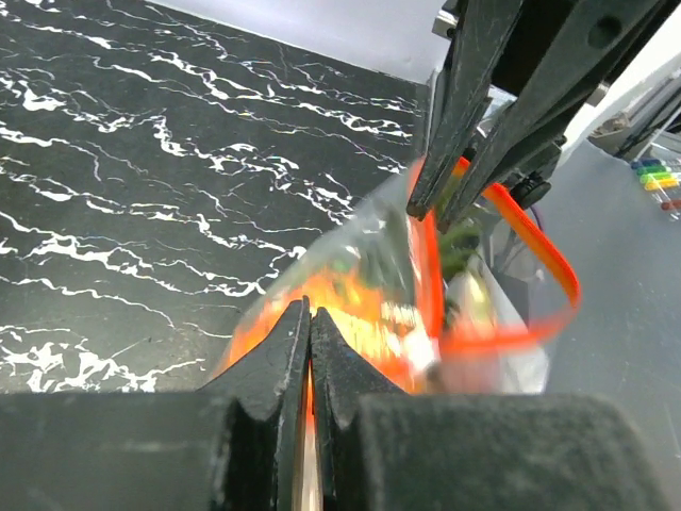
**Tell me how far into the scene the point at (595,27) sits, measured from the camera. No need to be exact. Say it as you would aloud.**
fifteen centimetres

**Tell me how far into the scene the point at (42,359) sits, measured from the camera. No need to be exact. Say it as you would aloud.**
thirty-four centimetres

**Tell me how far into the scene the point at (402,133) sits, measured from the camera. No need to be exact. Say it as you would aloud.**
sixty centimetres

**Tell me how far into the scene the point at (659,285) sits, measured from the camera. No need to be exact. Say it as you would aloud.**
fifty-seven centimetres

**Tell me how far into the scene the point at (360,62) sits, measured from the camera. No need to be exact. Say it as you would aloud.**
sixty-six centimetres

